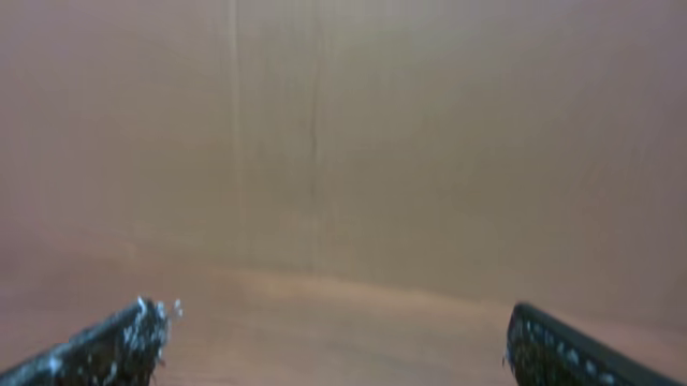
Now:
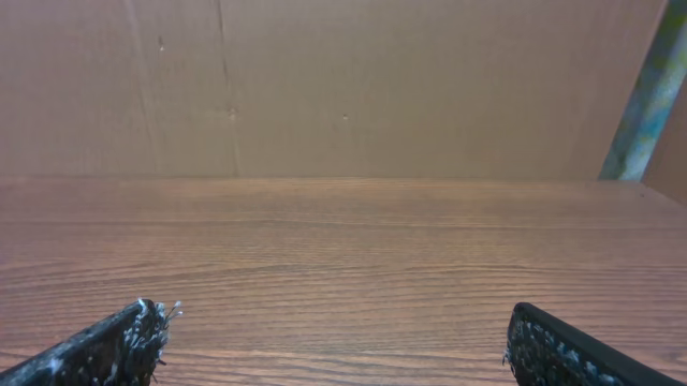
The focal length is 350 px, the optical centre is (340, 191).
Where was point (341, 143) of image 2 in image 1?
[414, 259]
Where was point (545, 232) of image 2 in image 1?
out of view
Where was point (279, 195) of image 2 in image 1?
[350, 308]
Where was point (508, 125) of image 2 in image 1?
[592, 265]
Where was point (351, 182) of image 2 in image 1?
[420, 299]
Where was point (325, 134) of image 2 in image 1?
[399, 250]
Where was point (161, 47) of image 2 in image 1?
[260, 164]
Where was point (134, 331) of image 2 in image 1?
on the gripper
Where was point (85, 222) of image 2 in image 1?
[183, 320]
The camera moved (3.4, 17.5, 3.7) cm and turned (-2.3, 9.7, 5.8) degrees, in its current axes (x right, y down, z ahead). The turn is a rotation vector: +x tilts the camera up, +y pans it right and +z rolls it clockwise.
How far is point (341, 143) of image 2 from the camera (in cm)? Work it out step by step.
Match in image 1: (414, 259)
Lens distortion: small
Without the rotation = (414, 259) rotated by (2.3, -9.7, -5.8) degrees = (359, 239)
Parallax in y = 239 - 143 = 96 px
Pixels from centre = 239 - 191 = 48 px
Depth = (focal length * move down - pixels from centre * move ahead) / parallax = (350 * 17.5 - 48 * 3.7) / 96 = (6125 - 177.6) / 96 = 5947.4 / 96 = 62.0 cm
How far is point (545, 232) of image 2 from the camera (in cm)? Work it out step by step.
Match in image 1: out of view, so can't triangulate
Estimated depth: about 47.4 cm
